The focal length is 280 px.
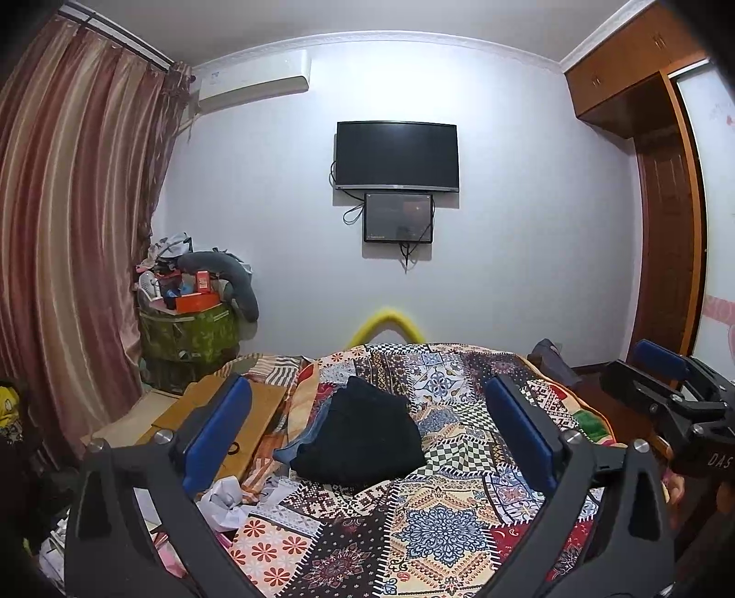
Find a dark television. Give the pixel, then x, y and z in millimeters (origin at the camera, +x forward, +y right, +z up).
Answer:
(398, 154), at (1487, 173, 822)

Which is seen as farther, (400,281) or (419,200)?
(400,281)

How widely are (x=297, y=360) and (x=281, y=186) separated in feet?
3.581

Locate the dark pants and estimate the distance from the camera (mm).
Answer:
[363, 437], 592 mm

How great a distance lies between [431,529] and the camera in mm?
282

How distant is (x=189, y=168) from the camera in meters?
1.592

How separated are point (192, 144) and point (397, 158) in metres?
1.500

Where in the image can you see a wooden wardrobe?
(643,78)

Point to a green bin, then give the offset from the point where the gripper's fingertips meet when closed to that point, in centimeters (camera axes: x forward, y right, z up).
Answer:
(189,336), offset (119.9, -99.4, -18.6)

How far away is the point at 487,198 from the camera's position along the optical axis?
1571mm

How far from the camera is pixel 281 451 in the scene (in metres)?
0.532

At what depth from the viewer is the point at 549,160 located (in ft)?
4.868

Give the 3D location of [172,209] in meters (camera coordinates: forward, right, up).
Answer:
(1.649, -1.443, 0.643)

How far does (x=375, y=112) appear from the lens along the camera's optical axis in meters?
1.491

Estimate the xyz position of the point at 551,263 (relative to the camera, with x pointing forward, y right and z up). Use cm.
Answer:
(163.0, 124.9, 22.4)

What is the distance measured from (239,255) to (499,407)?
6.107 ft

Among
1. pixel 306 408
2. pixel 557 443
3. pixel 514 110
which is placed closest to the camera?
pixel 557 443

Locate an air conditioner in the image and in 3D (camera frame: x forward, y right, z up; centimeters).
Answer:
(253, 83), at (135.3, -75.8, 140.5)

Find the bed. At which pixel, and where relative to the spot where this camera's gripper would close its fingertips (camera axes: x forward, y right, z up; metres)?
[441,529], offset (0.149, 0.101, -0.285)

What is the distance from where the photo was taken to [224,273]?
1524 mm

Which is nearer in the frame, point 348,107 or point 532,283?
point 348,107

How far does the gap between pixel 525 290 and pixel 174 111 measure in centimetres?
282.7

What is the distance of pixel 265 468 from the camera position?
56.3cm
